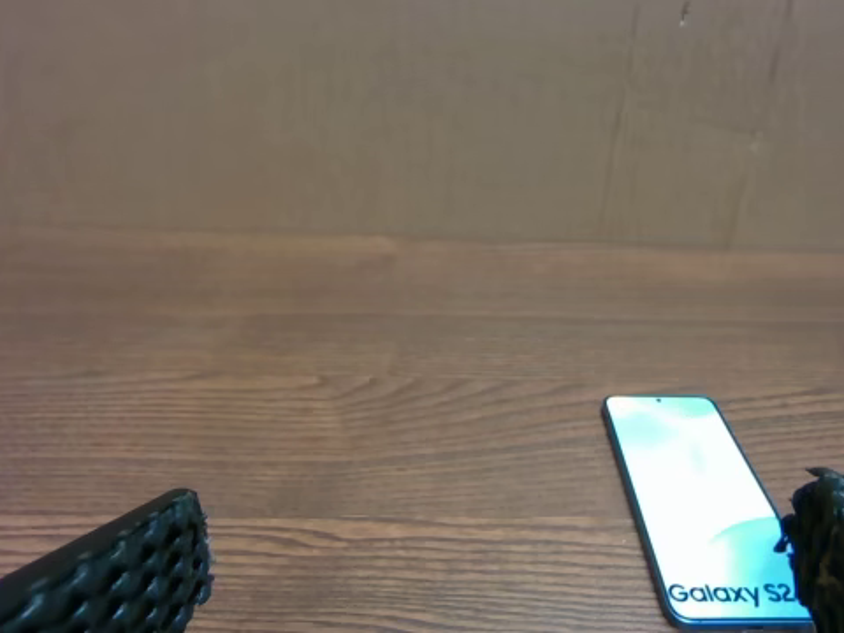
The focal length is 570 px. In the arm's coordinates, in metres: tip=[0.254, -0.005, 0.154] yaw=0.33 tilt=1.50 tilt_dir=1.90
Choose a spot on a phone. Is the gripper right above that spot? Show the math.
Phone: pixel (705, 517)
Spot straight below the gripper: below the picture
Gap right in the picture ≈ 0.128 m
Gap up in the picture ≈ 0.141 m
Picture right, in the arm's axes = (cos(yaw), sin(yaw)) = (cos(0.33), sin(0.33)) = (0.946, 0.324)
Picture up, in the arm's axes = (-sin(yaw), cos(yaw)) = (-0.324, 0.946)
Move = gap right × picture right + gap up × picture up = 0.128 × (0.946, 0.324) + 0.141 × (-0.324, 0.946) = (0.075, 0.175) m
New position = tip + move = (0.254, -0.005) + (0.075, 0.175) = (0.329, 0.170) m
Distance to move = √(0.075² + 0.175²) = 0.190 m
Lined up (within 0.02 m)? 0.190 ≥ 0.02, so no
